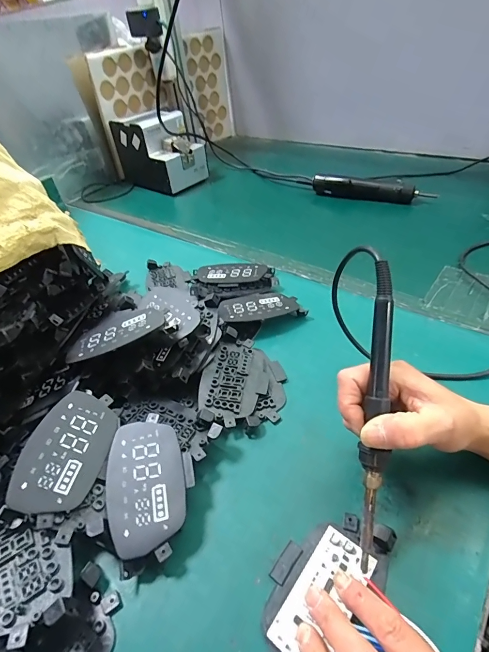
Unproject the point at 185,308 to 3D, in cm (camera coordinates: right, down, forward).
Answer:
(-6.8, -2.0, 40.9)

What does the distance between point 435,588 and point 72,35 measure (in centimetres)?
115.3

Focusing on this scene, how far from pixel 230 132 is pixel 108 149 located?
1.414 ft

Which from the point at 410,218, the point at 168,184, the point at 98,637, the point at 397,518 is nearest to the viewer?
the point at 98,637

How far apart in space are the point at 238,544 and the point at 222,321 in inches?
9.06

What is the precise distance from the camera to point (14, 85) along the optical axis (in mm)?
934

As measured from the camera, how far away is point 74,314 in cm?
40.4

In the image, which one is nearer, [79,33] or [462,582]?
[462,582]

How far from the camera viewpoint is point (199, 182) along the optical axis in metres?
0.870

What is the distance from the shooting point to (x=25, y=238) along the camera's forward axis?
36.0 centimetres

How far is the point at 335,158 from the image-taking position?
3.020ft

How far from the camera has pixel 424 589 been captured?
24.4 centimetres

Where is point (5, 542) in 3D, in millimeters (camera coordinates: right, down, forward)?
(-175, 158, 259)

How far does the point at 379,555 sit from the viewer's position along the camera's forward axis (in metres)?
0.258

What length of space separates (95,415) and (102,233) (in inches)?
19.37

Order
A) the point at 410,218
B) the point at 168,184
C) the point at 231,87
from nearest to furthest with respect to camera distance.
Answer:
1. the point at 410,218
2. the point at 168,184
3. the point at 231,87

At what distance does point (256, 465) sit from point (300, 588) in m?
0.097

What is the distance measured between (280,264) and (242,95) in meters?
0.846

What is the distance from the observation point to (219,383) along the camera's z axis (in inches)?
14.56

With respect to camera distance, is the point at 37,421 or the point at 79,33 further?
the point at 79,33

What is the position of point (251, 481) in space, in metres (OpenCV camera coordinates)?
(0.006, 0.136, 0.309)

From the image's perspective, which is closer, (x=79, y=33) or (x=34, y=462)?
(x=34, y=462)

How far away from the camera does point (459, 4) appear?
2.684 feet
